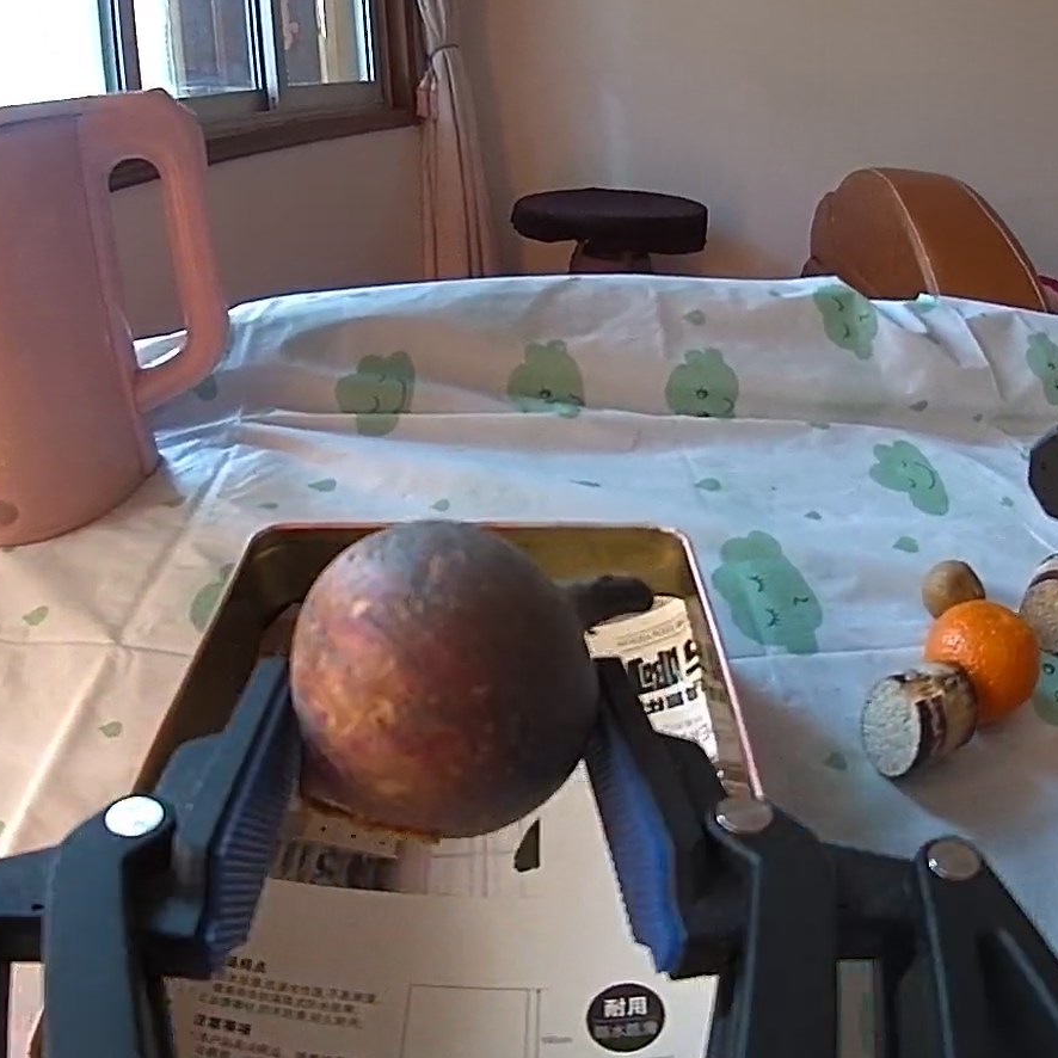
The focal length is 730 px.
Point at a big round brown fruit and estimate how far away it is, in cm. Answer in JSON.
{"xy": [444, 684], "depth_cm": 9.0}
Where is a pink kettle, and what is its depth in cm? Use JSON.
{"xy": [26, 393], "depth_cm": 31.0}
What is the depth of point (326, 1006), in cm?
14.6
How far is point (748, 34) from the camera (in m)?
1.928
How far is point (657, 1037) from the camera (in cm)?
13.2
